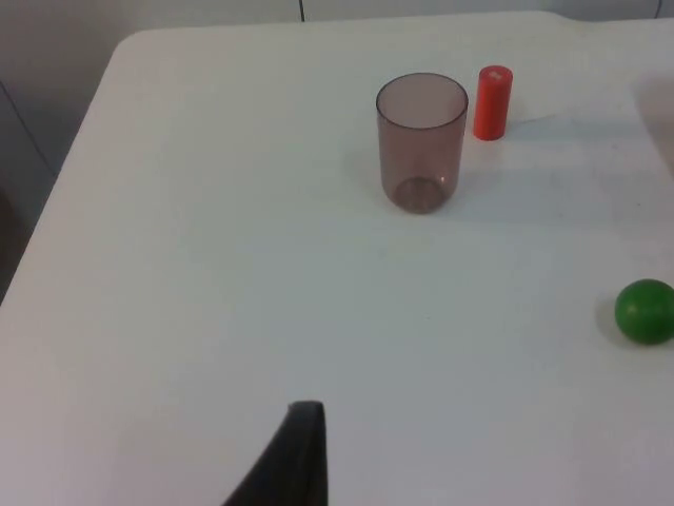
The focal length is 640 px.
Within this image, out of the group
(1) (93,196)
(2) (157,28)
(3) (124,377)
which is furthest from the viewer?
(2) (157,28)

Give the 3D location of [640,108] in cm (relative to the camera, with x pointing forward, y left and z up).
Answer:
(61.5, -28.3, 14.8)

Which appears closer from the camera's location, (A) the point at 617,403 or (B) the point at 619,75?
(A) the point at 617,403

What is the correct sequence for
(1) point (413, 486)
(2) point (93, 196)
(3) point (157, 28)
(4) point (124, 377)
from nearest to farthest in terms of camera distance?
(1) point (413, 486) < (4) point (124, 377) < (2) point (93, 196) < (3) point (157, 28)

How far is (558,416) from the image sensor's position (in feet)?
1.36

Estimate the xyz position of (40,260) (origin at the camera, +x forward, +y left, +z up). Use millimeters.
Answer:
(536, 247, 3)

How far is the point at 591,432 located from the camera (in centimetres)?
40.8

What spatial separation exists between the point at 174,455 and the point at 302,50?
0.48 m

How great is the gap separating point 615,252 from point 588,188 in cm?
7.3

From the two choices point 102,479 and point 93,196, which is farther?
point 93,196

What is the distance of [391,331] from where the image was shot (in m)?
0.47

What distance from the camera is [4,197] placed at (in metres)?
0.99

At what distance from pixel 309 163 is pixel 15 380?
297 millimetres

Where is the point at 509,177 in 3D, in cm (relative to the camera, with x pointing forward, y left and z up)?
(56.5, -14.6, 7.6)

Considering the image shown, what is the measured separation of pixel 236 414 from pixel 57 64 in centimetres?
59.0

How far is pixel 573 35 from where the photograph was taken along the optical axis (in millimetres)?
705

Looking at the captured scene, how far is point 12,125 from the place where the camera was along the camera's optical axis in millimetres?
889

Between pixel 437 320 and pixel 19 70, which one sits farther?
pixel 19 70

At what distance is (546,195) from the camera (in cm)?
54.8

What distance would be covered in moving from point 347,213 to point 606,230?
209 mm

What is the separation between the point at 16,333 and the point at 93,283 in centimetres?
6.5

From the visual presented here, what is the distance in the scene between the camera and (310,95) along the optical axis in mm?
665

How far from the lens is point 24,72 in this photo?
0.82m
